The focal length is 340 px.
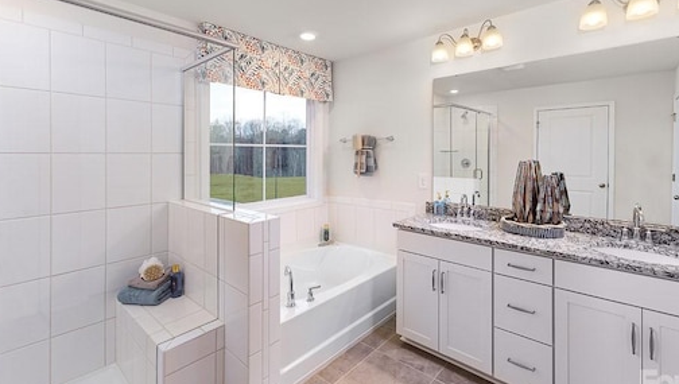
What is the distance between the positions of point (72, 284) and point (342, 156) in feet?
7.73

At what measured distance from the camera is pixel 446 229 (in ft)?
6.99

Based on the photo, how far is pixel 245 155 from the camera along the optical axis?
2764 millimetres

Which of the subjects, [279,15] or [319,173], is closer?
[279,15]

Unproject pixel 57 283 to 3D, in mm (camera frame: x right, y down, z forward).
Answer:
(-1612, 528, 1942)

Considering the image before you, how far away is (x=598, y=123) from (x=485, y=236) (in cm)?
99

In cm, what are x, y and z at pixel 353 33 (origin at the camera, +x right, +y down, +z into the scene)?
(12, -125, 270)

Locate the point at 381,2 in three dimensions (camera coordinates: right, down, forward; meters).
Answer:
(0.27, -1.21, 2.18)

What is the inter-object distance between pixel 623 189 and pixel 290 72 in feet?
8.63

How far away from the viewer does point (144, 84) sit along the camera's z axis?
2.26 meters

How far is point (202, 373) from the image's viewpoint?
66.6 inches

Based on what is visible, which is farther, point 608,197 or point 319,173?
point 319,173

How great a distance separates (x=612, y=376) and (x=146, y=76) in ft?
10.1

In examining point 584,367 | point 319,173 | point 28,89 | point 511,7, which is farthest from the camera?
point 319,173

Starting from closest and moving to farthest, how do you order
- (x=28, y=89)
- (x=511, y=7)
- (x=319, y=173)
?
1. (x=28, y=89)
2. (x=511, y=7)
3. (x=319, y=173)

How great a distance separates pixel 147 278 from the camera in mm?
2068

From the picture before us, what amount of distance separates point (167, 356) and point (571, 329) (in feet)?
6.40

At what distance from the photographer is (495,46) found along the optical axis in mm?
2323

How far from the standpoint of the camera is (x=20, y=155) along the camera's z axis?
1836 mm

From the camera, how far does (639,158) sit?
1899 mm

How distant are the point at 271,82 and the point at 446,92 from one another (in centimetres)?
146

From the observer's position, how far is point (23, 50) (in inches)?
72.5

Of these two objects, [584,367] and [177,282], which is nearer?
[584,367]
